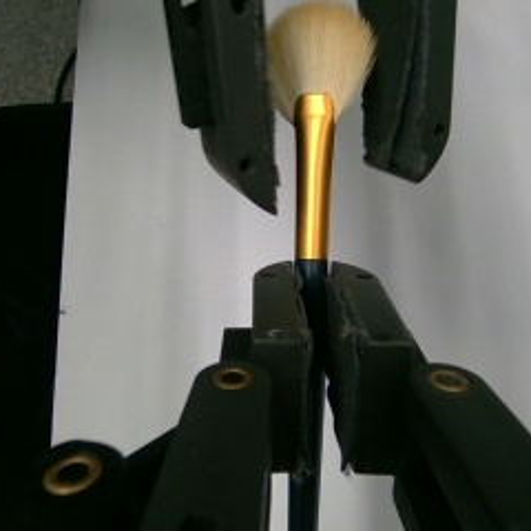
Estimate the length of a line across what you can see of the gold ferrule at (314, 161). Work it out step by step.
Physical size: about 3.0 cm
Edges: (314, 94), (314, 257)
Apparent size = 257 - 94 = 163 px
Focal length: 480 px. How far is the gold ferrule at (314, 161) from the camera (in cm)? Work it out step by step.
Distance from the camera = focal length * physical size / apparent size = 480 * 3.0 / 163 = 8.8 cm
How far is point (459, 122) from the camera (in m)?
0.244
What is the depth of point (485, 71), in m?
0.253
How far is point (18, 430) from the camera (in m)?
0.304
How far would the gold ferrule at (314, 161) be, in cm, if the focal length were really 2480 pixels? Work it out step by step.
Distance from the camera = focal length * physical size / apparent size = 2480 * 3.0 / 163 = 45.6 cm
